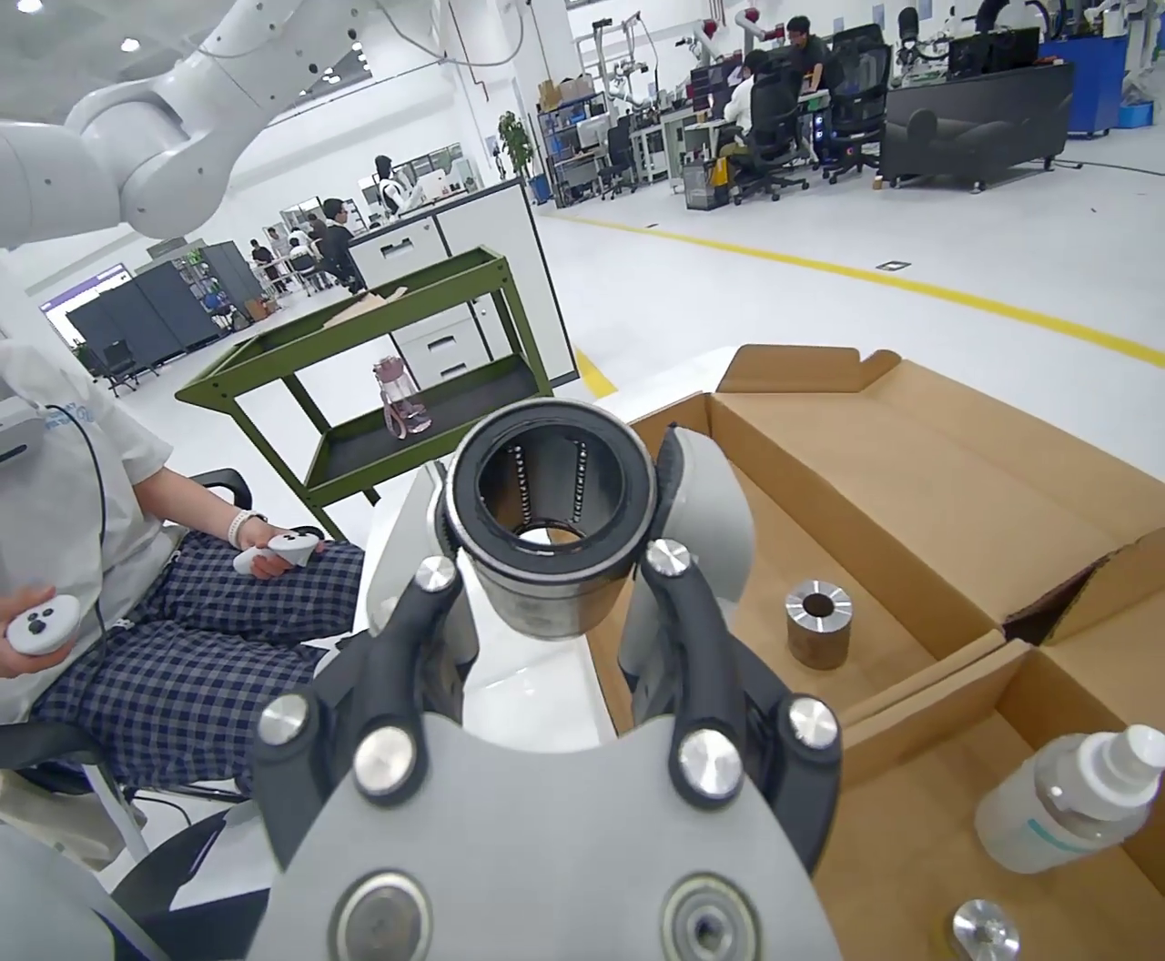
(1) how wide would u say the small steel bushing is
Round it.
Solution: Best guess: 0.04 m.
